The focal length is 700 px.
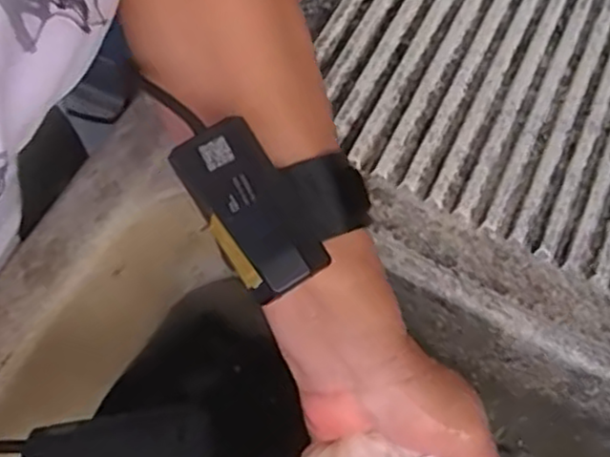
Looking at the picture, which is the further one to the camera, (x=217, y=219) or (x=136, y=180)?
(x=136, y=180)

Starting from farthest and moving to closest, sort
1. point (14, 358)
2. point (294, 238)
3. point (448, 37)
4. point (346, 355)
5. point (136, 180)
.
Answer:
point (448, 37)
point (136, 180)
point (14, 358)
point (346, 355)
point (294, 238)

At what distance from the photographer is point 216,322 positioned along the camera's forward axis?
1.592ft

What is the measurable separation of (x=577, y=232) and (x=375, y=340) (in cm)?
19.9

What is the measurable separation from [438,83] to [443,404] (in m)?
0.25

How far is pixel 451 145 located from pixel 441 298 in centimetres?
10.8

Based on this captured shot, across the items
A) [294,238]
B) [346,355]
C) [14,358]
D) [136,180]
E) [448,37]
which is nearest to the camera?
[294,238]

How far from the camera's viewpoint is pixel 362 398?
30.7 centimetres

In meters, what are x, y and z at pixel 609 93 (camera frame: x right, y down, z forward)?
(0.220, -0.097, 0.481)

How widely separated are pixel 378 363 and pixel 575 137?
25.4 centimetres

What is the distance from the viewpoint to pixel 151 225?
1.381 ft

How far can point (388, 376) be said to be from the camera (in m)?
0.30

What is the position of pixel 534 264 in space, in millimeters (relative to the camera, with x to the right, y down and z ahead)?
(144, 23, 421)

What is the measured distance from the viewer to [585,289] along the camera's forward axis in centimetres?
41.6

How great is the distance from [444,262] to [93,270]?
0.20 meters

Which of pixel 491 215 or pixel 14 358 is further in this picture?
pixel 491 215

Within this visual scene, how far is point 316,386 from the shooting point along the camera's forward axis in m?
0.32

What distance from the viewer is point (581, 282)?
1.370 ft

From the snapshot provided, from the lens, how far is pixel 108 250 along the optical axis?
15.96 inches

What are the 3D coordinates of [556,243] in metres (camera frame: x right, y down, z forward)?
(0.161, 0.010, 0.429)

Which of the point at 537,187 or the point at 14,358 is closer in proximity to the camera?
the point at 14,358

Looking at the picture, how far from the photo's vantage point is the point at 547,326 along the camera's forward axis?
399 millimetres

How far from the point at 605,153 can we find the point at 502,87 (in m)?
0.09
